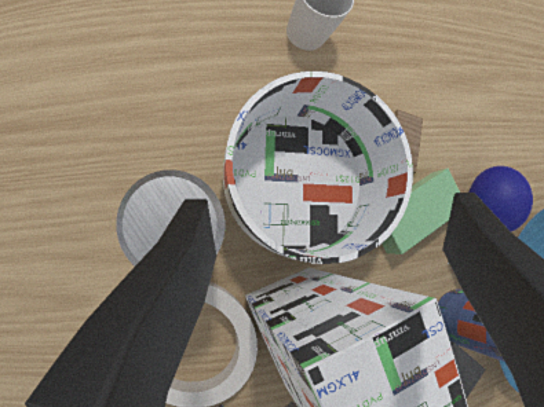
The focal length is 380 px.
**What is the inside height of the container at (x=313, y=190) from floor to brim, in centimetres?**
7.9

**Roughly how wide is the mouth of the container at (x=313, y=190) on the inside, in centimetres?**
12.2

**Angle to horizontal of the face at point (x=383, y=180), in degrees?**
88

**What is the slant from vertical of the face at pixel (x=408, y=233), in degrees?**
90

